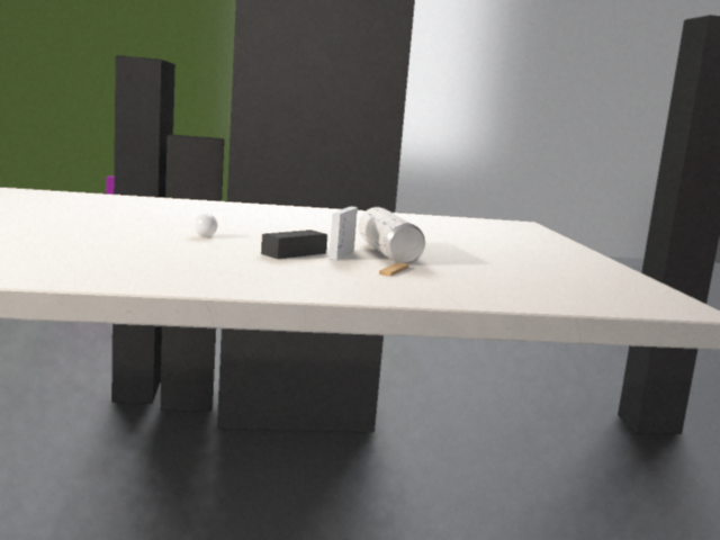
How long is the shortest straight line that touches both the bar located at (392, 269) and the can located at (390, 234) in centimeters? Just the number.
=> 0.6
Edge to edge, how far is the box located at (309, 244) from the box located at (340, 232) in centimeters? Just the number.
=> 1.3
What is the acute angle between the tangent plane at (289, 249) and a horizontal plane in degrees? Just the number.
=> 90
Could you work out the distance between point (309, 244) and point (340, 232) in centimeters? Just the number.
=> 4.3
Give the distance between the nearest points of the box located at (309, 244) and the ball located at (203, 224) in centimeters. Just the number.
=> 10.3
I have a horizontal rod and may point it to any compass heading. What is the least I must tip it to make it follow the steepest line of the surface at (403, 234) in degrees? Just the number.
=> 89
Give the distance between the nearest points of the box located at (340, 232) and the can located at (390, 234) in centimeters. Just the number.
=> 1.6
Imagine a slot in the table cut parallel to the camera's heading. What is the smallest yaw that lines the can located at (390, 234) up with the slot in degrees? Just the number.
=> 17
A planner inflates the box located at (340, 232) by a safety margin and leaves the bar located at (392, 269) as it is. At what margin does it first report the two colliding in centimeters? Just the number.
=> 7.2
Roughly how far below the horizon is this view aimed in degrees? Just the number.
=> 13
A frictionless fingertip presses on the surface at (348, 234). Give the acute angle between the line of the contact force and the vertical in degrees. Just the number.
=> 90
